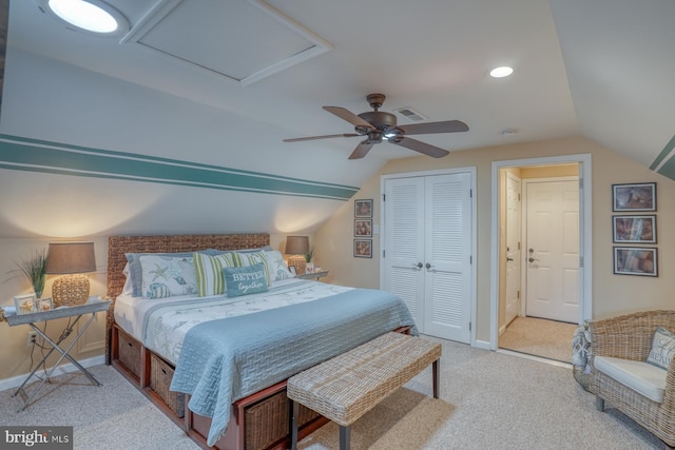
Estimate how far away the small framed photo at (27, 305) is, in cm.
265.2
